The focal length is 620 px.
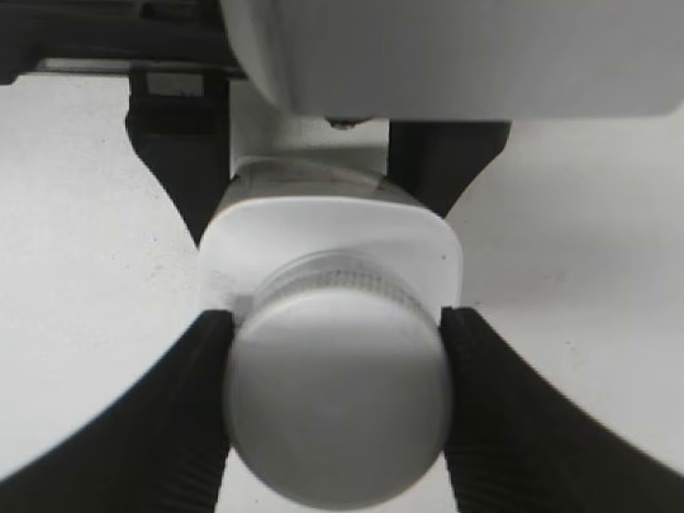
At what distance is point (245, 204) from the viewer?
0.121 m

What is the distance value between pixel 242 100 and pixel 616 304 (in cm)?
15.6

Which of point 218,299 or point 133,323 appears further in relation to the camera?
point 133,323

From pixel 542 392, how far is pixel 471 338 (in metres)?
0.017

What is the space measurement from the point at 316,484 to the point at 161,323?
14.4cm

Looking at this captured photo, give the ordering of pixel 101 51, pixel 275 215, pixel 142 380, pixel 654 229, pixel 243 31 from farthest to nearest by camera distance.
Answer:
pixel 654 229 → pixel 101 51 → pixel 275 215 → pixel 142 380 → pixel 243 31

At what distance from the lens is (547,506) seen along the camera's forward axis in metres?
0.067

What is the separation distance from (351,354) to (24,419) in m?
0.190

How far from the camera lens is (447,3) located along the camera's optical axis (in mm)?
65

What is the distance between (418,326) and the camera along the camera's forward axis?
0.097 m

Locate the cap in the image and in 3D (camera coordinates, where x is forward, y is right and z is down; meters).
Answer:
(340, 413), at (0.099, 0.000, 0.024)

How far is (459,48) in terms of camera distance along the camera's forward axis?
0.069 metres

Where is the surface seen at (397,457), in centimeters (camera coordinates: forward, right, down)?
(10.0, 0.9, 3.2)

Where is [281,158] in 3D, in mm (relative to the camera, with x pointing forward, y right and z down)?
(208, -20, -33)

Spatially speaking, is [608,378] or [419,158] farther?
[608,378]

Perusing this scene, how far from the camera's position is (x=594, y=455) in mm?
74

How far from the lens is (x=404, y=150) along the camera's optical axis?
17.2 cm

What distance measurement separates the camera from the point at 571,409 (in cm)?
8.5
